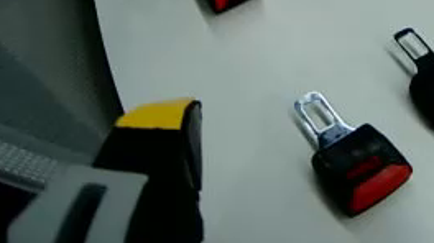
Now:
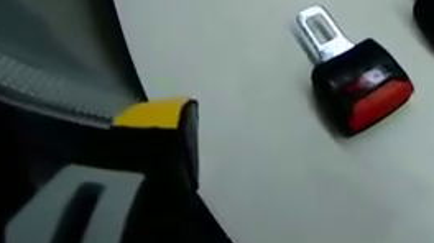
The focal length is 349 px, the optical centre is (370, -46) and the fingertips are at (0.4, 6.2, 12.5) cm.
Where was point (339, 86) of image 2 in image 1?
[340, 171]
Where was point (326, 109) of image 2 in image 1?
[328, 192]
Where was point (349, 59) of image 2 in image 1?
[348, 145]
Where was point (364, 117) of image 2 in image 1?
[365, 199]
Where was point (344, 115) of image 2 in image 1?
[346, 198]
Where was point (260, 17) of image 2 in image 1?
[260, 101]
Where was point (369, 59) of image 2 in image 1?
[367, 144]
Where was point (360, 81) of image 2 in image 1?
[360, 166]
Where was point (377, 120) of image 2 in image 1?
[377, 201]
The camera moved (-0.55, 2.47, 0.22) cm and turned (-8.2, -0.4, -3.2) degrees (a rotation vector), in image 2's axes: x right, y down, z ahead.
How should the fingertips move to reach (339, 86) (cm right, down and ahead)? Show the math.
Match in image 1: (340, 171)
Lens distortion: too large to triangulate
Estimated depth ≈ 18.9 cm
Right of the camera ≈ -1.8 cm
Down from the camera ≈ 7.6 cm
Offset = (right, down, depth) - fingertips = (-1.8, 7.6, 18.9) - (0.4, 6.2, 12.5) = (-2.2, 1.4, 6.4) cm
Between the fingers? no
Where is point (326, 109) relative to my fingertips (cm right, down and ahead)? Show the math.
Match in image 1: (328, 192)
Lens distortion: too large to triangulate
Estimated depth ≈ 20.1 cm
Right of the camera ≈ -2.8 cm
Down from the camera ≈ 9.7 cm
Offset = (right, down, depth) - fingertips = (-2.8, 9.7, 20.1) - (0.4, 6.2, 12.5) = (-3.2, 3.5, 7.6) cm
Between the fingers? no
